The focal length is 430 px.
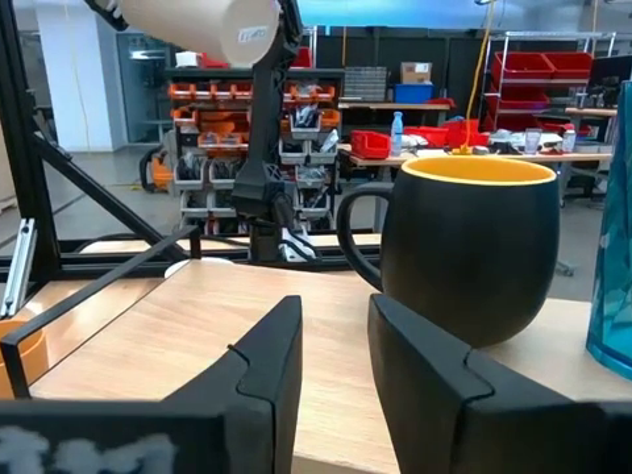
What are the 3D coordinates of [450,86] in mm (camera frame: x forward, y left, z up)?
(4675, -1452, 1630)

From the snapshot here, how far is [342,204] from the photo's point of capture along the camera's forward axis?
302 mm

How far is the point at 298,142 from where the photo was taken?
7.264 ft

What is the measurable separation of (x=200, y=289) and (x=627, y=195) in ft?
0.94

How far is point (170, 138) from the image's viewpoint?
238.3cm

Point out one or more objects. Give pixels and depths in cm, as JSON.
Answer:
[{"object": "dark mug", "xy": [469, 244], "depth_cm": 22.7}]

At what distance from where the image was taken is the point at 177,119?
7.203 feet

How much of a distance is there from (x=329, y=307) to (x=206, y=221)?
206.0cm

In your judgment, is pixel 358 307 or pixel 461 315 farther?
pixel 358 307

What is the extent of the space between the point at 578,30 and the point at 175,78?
4645 millimetres

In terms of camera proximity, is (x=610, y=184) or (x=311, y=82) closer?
(x=610, y=184)

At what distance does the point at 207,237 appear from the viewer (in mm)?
880

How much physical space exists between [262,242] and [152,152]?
14.290 ft

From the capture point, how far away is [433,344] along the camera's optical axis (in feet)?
0.25

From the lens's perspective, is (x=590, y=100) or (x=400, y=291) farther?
(x=590, y=100)

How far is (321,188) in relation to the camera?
2.32 m

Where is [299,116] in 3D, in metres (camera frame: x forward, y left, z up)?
(2.149, 0.086, 0.608)

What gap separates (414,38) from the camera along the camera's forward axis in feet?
14.94
